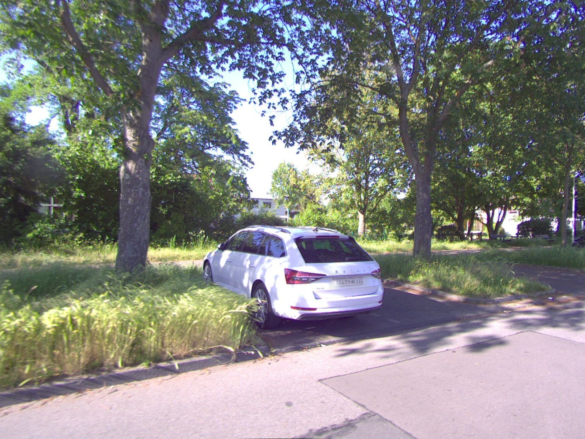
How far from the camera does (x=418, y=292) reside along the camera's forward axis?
824cm

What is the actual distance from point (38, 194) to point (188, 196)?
5493 millimetres

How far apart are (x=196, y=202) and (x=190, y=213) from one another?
0.58 meters

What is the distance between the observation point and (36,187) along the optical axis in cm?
1478

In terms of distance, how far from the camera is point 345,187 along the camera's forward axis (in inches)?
784

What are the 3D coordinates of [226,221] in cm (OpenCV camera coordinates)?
(-312, 11, 1688)

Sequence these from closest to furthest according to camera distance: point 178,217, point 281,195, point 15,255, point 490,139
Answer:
1. point 15,255
2. point 490,139
3. point 178,217
4. point 281,195

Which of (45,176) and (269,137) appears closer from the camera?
(269,137)

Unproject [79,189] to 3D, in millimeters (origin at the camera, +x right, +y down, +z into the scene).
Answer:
(-7976, -1084, 13311)

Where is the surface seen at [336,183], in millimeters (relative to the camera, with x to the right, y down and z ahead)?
(2837, -2226, 23264)

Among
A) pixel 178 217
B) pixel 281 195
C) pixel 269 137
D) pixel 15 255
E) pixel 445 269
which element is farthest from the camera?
pixel 281 195

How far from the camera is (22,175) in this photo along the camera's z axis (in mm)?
12919

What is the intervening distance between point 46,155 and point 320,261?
13730mm

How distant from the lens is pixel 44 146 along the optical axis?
14534 mm

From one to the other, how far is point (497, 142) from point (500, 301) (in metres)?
7.05

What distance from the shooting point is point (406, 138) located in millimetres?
10490

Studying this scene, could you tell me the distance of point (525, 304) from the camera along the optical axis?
7.45m

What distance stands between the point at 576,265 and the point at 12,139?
69.6 feet

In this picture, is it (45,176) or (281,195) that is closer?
(45,176)

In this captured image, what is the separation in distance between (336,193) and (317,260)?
18116 millimetres

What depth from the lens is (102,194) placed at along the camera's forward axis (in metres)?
14.1

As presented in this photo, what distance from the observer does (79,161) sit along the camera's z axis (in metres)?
13.4
